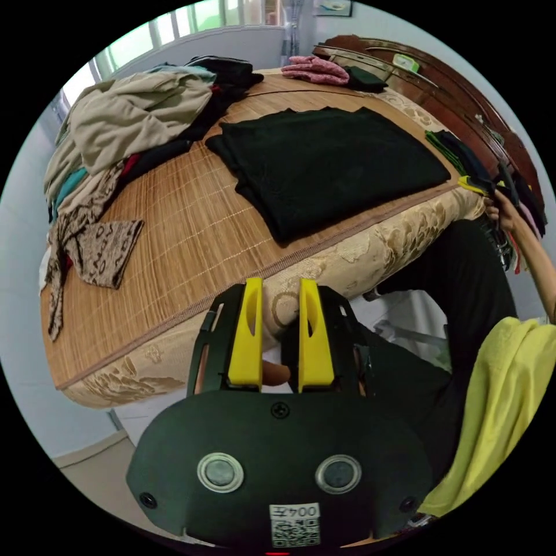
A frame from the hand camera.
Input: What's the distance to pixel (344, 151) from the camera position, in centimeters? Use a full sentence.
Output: Relative to the camera, pixel (344, 151) sits at a depth of 25.9 centimeters.
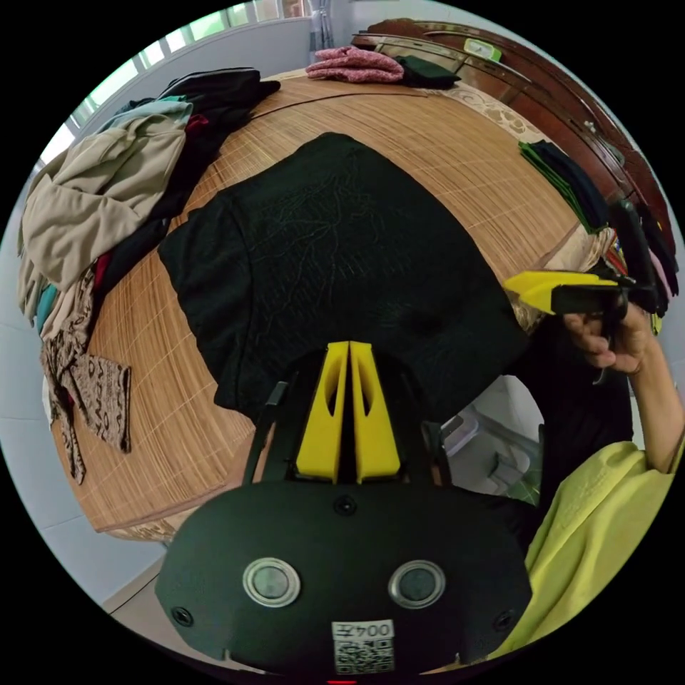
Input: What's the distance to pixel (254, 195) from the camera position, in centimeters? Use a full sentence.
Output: Relative to the camera, pixel (254, 195) sits at a depth of 20.8 centimeters.
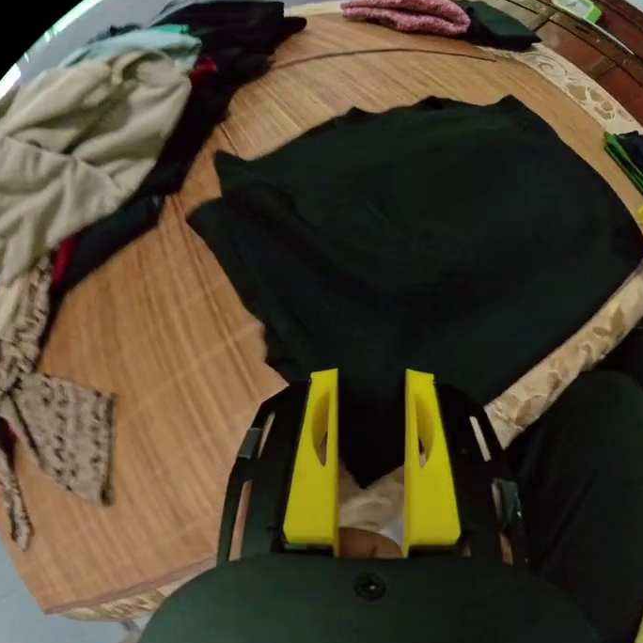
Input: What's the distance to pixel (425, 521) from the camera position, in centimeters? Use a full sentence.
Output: Relative to the camera, pixel (425, 521) sits at a depth of 5.1 centimeters.
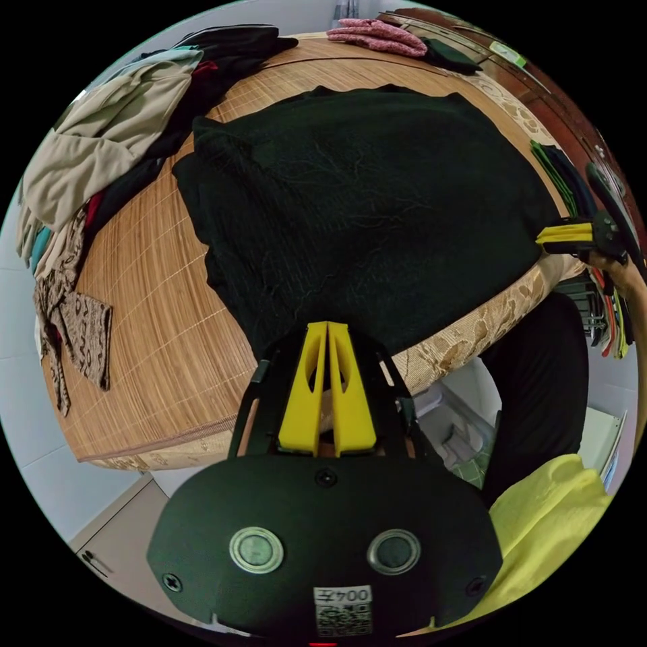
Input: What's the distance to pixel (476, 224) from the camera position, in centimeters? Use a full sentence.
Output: Relative to the camera, pixel (476, 224) sits at a depth of 16.1 centimeters.
